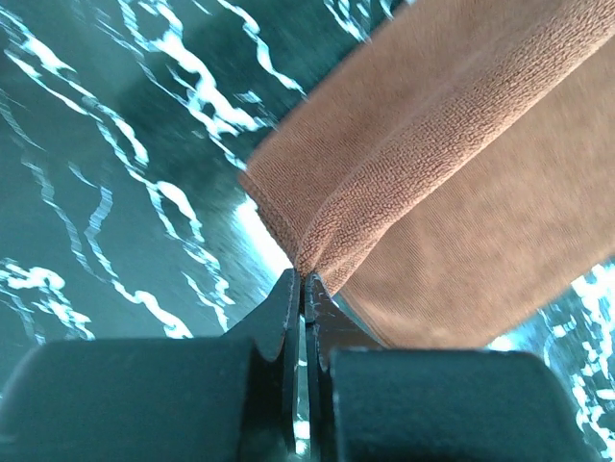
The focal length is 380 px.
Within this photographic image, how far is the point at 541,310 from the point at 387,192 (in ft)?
0.601

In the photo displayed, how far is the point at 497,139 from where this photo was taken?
0.681 feet

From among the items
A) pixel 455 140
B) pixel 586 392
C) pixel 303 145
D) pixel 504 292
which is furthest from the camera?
pixel 504 292

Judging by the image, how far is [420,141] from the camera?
0.456 feet

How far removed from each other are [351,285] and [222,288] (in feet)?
0.268

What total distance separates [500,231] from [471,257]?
0.075 feet

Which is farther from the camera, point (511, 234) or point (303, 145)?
point (511, 234)

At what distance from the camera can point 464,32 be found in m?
0.177

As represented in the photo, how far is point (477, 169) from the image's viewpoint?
0.213 m

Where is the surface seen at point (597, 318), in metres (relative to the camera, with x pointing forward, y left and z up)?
(0.254, -0.198, -0.057)

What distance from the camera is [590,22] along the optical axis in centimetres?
13.6

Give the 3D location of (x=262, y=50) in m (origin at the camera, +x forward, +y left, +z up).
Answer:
(0.200, 0.025, 0.099)

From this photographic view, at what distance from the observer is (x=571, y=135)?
20.7cm

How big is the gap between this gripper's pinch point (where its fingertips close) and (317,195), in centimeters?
4.3

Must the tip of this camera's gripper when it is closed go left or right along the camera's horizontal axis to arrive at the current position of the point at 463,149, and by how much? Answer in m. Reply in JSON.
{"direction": "right", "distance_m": 0.060}

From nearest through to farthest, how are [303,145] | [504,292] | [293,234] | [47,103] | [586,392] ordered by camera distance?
1. [586,392]
2. [293,234]
3. [303,145]
4. [47,103]
5. [504,292]

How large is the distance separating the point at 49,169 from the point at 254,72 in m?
0.131

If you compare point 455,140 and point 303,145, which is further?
point 303,145

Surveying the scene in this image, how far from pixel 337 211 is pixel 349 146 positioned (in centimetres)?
5.4

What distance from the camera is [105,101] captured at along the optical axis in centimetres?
20.5

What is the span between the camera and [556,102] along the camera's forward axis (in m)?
0.202

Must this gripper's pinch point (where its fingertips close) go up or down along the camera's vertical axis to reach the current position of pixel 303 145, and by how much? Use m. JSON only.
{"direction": "up", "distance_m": 0.063}

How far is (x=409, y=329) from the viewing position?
0.242 meters

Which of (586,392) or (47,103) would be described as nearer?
(586,392)

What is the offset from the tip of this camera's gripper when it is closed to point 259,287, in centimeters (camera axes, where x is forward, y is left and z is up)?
(9.1, 2.9, -1.4)

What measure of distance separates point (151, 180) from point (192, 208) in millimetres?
28

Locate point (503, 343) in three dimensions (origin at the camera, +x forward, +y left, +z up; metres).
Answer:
(0.257, -0.134, -0.075)
